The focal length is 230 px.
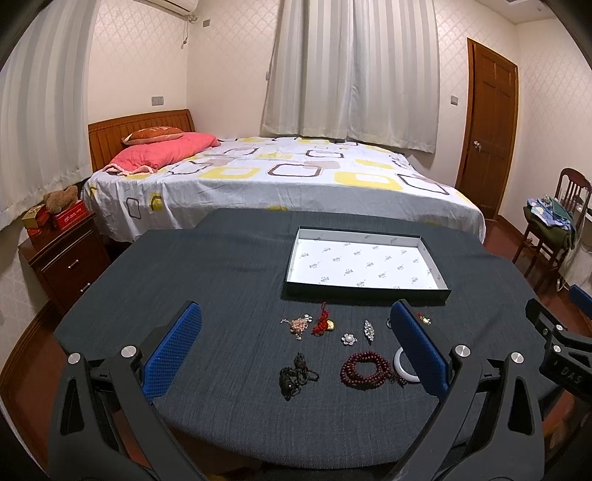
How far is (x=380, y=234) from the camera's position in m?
0.552

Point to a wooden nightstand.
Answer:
[63,259]

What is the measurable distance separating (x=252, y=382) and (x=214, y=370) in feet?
0.191

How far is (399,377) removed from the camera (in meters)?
0.259

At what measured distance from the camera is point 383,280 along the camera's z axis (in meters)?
0.444

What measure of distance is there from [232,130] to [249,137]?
200 mm

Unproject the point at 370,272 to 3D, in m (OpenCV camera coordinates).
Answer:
(0.160, 0.071, 0.469)

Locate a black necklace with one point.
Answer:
[294,376]

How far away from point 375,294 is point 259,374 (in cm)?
24.0

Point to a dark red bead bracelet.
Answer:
[365,370]

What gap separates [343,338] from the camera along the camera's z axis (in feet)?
1.067

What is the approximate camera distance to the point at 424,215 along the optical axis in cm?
73.3

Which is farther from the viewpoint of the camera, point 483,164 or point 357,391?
point 483,164

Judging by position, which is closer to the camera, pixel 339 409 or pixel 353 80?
pixel 339 409

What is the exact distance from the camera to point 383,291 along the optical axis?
378mm

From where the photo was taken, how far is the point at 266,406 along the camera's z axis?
9.11 inches

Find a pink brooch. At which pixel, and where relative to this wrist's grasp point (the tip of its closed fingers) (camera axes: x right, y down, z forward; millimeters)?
[298, 325], offset (3, 102, 214)

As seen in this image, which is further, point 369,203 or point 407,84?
point 407,84

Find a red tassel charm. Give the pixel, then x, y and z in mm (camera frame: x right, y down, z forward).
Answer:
(322, 324), at (41, 135, 343)

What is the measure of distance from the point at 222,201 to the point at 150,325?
57.9 centimetres

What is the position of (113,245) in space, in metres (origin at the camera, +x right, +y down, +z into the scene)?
(-1.106, 0.036, 1.050)

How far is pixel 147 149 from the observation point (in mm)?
1100

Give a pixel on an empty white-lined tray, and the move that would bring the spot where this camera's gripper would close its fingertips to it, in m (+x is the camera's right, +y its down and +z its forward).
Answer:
[366, 263], offset (0.159, 0.020, 0.366)
